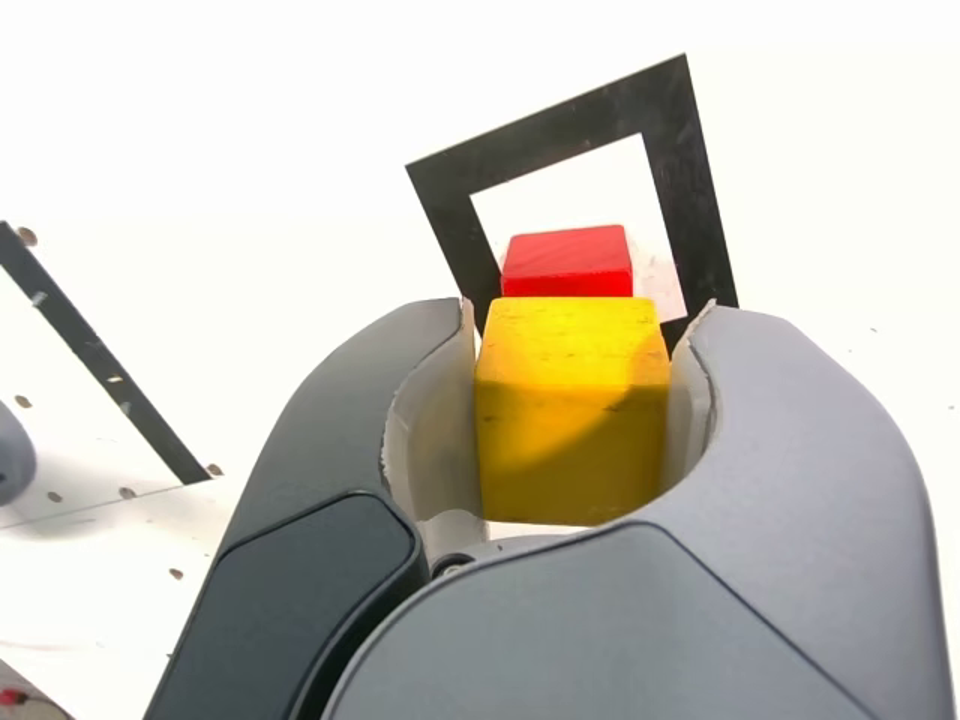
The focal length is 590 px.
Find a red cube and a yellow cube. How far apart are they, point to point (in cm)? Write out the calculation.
Red cube: pixel (566, 261), depth ≈ 18.5 cm
Yellow cube: pixel (569, 407), depth ≈ 11.2 cm
Gap across the image ≈ 4.2 cm
Depth gap = 18.5 − 11.2 = 7.3 cm
Straight-line distance = √(gap across the image² + depth gap²) = √(4.2² + 7.3²) = 8.4 cm
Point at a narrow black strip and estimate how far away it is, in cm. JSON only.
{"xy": [92, 351], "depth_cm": 27.3}
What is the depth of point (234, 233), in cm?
23.0
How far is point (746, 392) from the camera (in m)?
0.080
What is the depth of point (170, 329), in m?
0.259
